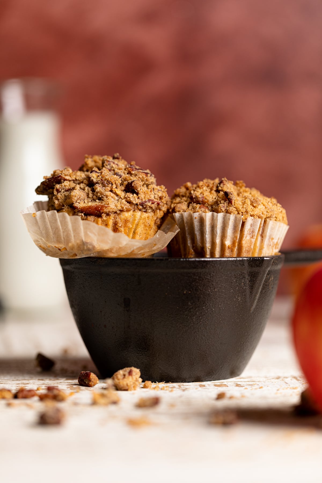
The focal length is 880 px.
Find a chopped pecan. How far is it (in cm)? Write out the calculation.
Location: (50, 184)
Opposite edges: (36, 191), (63, 176)
Apparent size = sqrt((63 - 36)^2 + (191 - 176)^2) = 31 px
True size: about 1.8 cm
Distance = focal length * true size / apparent size = 880 * 1.8 / 31 = 51.1 cm
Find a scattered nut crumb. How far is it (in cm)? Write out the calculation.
Location: (224, 417)
Opposite edges: (209, 419), (237, 417)
Apparent size = sqrt((237 - 209)^2 + (419 - 417)^2) = 28 px
True size: about 1.3 cm
Distance = focal length * true size / apparent size = 880 * 1.3 / 28 = 40.9 cm
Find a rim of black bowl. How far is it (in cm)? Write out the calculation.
Location: (175, 263)
Opposite edges: (61, 263), (283, 261)
Apparent size = sqrt((283 - 61)^2 + (263 - 261)^2) = 222 px
True size: about 12.0 cm
Distance = focal length * true size / apparent size = 880 * 12.0 / 222 = 47.6 cm
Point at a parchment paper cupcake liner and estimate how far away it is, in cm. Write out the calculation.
Location: (87, 236)
Opposite edges: (26, 226), (165, 246)
Apparent size = sqrt((165 - 26)^2 + (246 - 226)^2) = 140 px
True size: about 7.8 cm
Distance = focal length * true size / apparent size = 880 * 7.8 / 140 = 49.0 cm
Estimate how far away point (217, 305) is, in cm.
48.3
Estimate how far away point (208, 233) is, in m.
0.492
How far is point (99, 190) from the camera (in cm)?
49.0
